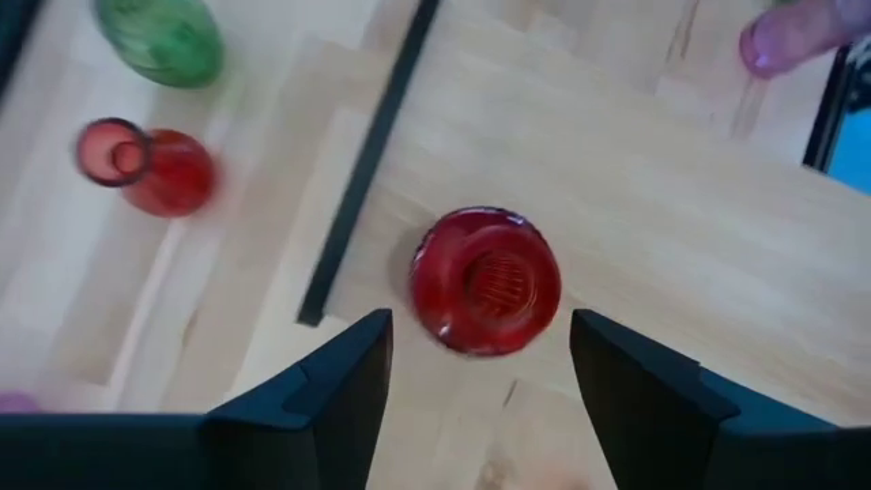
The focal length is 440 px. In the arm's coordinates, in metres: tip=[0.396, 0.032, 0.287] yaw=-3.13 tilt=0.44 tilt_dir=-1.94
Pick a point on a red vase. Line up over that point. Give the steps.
Red vase: at (155, 164)
Spot straight below the gripper: (463, 319)
Error right in the picture ≈ -0.168 m
Error up in the picture ≈ 0.087 m
Picture right, in the arm's axes = (cos(yaw), sin(yaw)) = (cos(-3.13), sin(-3.13)) = (-1.000, -0.012)
Picture up, in the arm's axes = (-sin(yaw), cos(yaw)) = (0.012, -1.000)
Move = error right * picture right + error up * picture up = -0.168 * (-1.000, -0.012) + 0.087 * (0.012, -1.000) = (0.169, -0.085) m
Goal = tip + move = (0.396, 0.032) + (0.169, -0.085) = (0.565, -0.053) m
Distance to move = sqrt(0.169^2 + (-0.085)^2) = 0.189 m
Lined up already (within 0.02 m)? 0.189 >= 0.02, so no
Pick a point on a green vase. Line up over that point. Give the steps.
Green vase: at (161, 33)
Spot straight below the gripper: (463, 319)
Error right in the picture ≈ -0.166 m
Error up in the picture ≈ 0.176 m
Picture right, in the arm's axes = (cos(yaw), sin(yaw)) = (cos(-3.13), sin(-3.13)) = (-1.000, -0.012)
Picture up, in the arm's axes = (-sin(yaw), cos(yaw)) = (0.012, -1.000)
Move = error right * picture right + error up * picture up = -0.166 * (-1.000, -0.012) + 0.176 * (0.012, -1.000) = (0.168, -0.174) m
Goal = tip + move = (0.396, 0.032) + (0.168, -0.174) = (0.564, -0.142) m
Distance to move = sqrt(0.168^2 + (-0.174)^2) = 0.242 m
Lined up already (within 0.02 m)? 0.242 >= 0.02, so no
